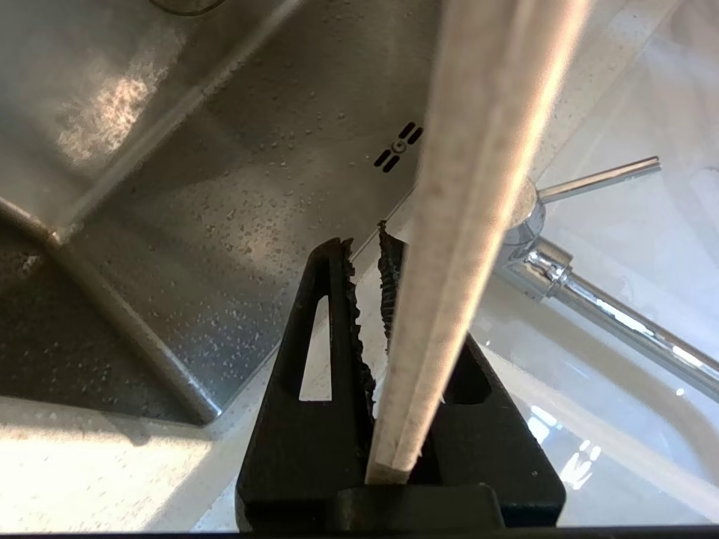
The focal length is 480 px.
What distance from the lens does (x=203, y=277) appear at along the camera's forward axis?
0.36 metres

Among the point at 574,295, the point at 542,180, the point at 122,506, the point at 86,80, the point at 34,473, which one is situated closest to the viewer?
the point at 34,473

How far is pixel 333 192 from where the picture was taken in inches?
14.82

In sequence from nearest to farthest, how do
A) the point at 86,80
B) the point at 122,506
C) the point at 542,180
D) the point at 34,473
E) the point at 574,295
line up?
1. the point at 34,473
2. the point at 122,506
3. the point at 86,80
4. the point at 574,295
5. the point at 542,180

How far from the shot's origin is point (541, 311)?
1.400 ft

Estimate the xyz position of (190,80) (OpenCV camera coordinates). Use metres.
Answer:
(-0.139, -0.156, 0.384)

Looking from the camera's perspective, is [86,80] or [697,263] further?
[697,263]

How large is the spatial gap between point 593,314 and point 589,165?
6.75 inches

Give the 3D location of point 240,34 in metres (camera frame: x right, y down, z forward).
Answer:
(-0.101, -0.199, 0.399)

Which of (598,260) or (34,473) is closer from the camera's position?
(34,473)

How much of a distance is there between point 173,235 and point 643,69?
498 mm

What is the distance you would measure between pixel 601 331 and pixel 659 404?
70 millimetres

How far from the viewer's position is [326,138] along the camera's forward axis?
1.277 feet

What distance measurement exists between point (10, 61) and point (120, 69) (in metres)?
0.07

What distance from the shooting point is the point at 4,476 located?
0.15 m

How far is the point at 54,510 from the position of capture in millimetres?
188

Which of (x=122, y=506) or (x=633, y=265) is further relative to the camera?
(x=633, y=265)

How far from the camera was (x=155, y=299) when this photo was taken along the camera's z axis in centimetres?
35.4

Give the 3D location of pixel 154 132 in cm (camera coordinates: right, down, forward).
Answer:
(-16.9, -11.3, 38.2)

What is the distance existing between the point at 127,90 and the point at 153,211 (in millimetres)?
93

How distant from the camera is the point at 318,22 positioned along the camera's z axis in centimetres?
42.0

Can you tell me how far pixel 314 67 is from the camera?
407 millimetres

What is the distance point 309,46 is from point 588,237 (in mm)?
301
